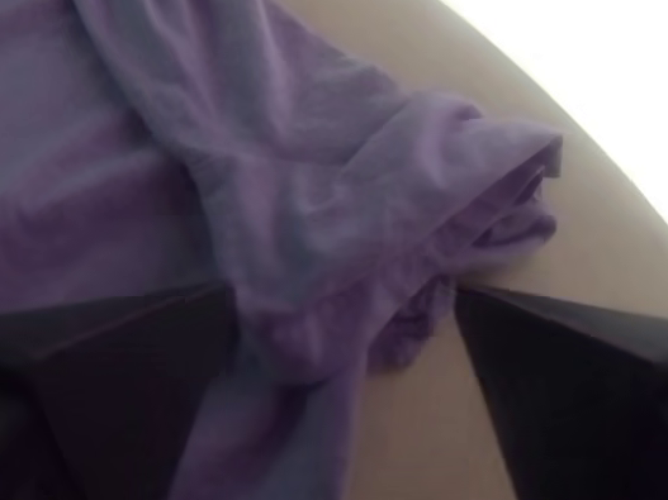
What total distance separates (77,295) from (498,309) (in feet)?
0.463

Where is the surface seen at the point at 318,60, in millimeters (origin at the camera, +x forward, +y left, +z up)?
(221, 9, 103)

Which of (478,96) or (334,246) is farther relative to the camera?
(478,96)

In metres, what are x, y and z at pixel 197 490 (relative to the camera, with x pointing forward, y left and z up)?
(0.118, 0.043, -0.078)

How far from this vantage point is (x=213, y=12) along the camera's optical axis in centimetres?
21.0

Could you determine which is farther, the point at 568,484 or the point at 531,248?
the point at 531,248

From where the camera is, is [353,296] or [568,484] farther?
[353,296]

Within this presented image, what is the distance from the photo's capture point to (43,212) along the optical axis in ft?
0.459

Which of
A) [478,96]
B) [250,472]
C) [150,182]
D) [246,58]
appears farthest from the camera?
[478,96]

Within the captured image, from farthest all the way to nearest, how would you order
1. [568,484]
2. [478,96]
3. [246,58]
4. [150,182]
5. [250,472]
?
[478,96] > [246,58] > [150,182] > [250,472] > [568,484]

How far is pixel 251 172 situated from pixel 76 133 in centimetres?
8.5

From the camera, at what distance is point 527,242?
0.210 metres

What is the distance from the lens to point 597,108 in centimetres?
48.6

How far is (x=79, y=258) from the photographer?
0.145 metres

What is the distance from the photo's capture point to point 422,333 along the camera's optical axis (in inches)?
6.93

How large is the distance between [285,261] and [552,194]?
0.663ft

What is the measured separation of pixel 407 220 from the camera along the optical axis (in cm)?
14.1

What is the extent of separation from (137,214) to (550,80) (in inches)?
22.17

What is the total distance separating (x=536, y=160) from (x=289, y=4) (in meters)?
0.196

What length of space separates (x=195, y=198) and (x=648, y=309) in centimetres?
28.7

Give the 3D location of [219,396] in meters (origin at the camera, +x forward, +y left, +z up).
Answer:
(0.132, 0.036, -0.048)

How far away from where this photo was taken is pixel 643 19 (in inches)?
14.97

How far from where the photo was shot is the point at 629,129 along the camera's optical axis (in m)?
0.467
